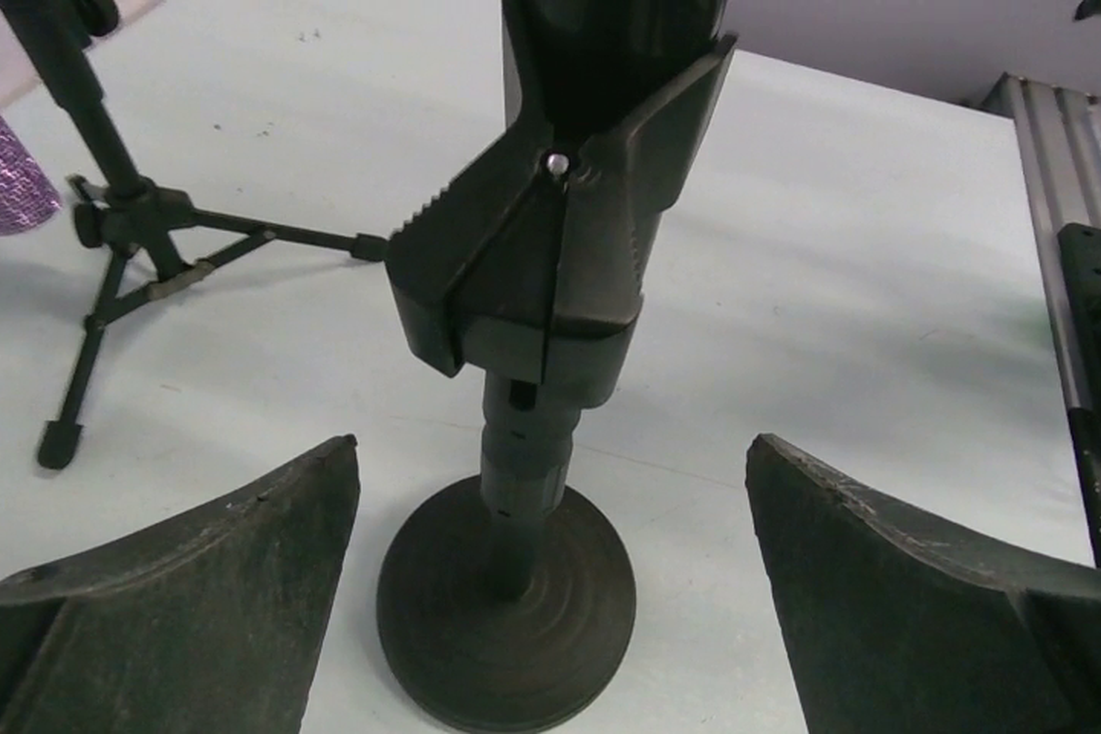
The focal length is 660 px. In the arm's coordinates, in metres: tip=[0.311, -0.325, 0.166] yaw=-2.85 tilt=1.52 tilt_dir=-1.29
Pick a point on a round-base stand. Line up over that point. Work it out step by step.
Round-base stand: at (503, 665)
Going straight down, the gripper lands at: (552, 452)
Error right in the image ≈ -0.010 m
Error up in the image ≈ -0.013 m
Image right, in the arm's axes = (cos(yaw), sin(yaw)) = (cos(-2.85), sin(-2.85)) = (-0.958, -0.287)
Image up, in the arm's axes = (-sin(yaw), cos(yaw)) = (0.287, -0.958)
Move = error right × image right + error up × image up = -0.010 × (-0.958, -0.287) + (-0.013) × (0.287, -0.958) = (0.006, 0.015) m
Goal = tip + move = (0.311, -0.325) + (0.006, 0.015) = (0.317, -0.310) m
Length of the move = √(0.006² + 0.015²) = 0.016 m
Already lined up (within 0.02 m)? 0.016 < 0.02, so yes
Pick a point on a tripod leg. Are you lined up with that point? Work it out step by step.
Tripod leg: at (57, 450)
Going straight down, the gripper lands at: (552, 452)
Error right in the image ≈ -0.215 m
Error up in the image ≈ 0.074 m
Image right, in the arm's axes = (cos(yaw), sin(yaw)) = (cos(-2.85), sin(-2.85)) = (-0.958, -0.287)
Image up, in the arm's axes = (-sin(yaw), cos(yaw)) = (0.287, -0.958)
Move = error right × image right + error up × image up = -0.215 × (-0.958, -0.287) + 0.074 × (0.287, -0.958) = (0.227, -0.009) m
Goal = tip + move = (0.311, -0.325) + (0.227, -0.009) = (0.538, -0.334) m
Length of the move = √(0.227² + (-0.009)²) = 0.227 m
Lined up (within 0.02 m)? 0.227 ≥ 0.02, so no
